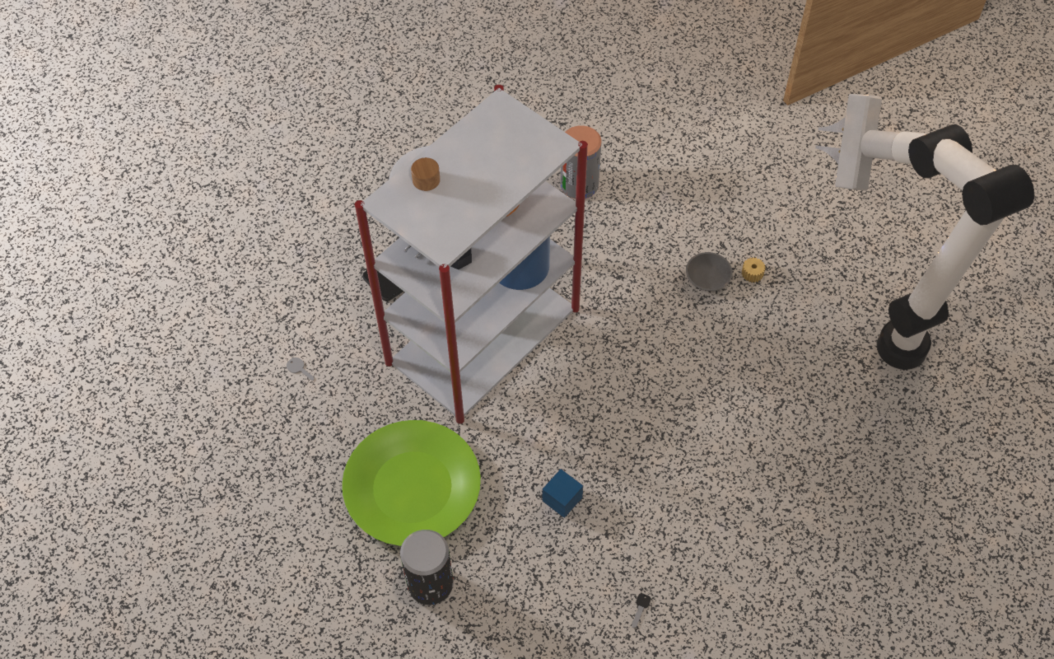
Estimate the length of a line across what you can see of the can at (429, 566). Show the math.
Real span ≈ 6.4 cm
Edges: (403, 571), (450, 563)
Apparent span = √((450 - 403)² + (571 - 563)²) = 48 px
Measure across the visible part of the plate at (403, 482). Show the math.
Real span ≈ 20.5 cm
Edges: (342, 494), (479, 468)
Apparent span = √((479 - 342)² + (494 - 468)²) = 139 px
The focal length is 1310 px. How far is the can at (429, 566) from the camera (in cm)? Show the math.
Depth = focal length × real span / apparent span = 1310 × 6.4 / 48 = 174.7 cm
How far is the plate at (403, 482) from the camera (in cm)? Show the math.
Depth = focal length × real span / apparent span = 1310 × 20.5 / 139 = 193.2 cm
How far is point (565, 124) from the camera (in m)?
2.329
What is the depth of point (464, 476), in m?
1.952
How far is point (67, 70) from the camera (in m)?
2.406
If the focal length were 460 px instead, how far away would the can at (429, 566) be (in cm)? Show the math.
Depth = focal length × real span / apparent span = 460 × 6.4 / 48 = 61.3 cm
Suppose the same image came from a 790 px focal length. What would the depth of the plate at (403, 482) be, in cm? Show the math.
Depth = focal length × real span / apparent span = 790 × 20.5 / 139 = 116.5 cm
